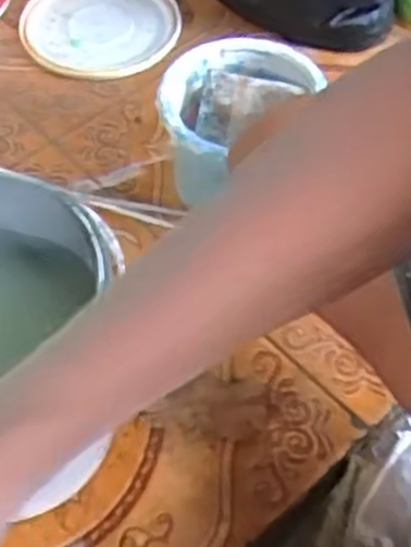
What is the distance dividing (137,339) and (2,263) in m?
0.39

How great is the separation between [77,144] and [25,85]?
110 mm

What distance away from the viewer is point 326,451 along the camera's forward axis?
2.221 feet

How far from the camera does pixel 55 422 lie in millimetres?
265

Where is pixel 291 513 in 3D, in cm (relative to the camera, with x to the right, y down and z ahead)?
(6.0, 17.0, 65.0)

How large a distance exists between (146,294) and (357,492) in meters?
0.43

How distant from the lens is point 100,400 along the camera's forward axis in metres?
0.27

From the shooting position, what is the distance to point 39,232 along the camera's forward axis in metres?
0.61

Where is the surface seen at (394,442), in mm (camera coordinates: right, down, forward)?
(141, 125, 685)

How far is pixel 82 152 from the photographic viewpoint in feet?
2.73

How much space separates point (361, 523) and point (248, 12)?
21.89 inches

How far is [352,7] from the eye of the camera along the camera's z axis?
874 mm

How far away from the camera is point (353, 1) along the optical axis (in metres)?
0.87

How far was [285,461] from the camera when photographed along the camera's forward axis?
0.67m

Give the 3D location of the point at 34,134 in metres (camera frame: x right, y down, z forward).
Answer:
(-0.174, -0.141, 0.842)

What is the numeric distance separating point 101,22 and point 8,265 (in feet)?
1.34

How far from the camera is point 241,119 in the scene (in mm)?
752
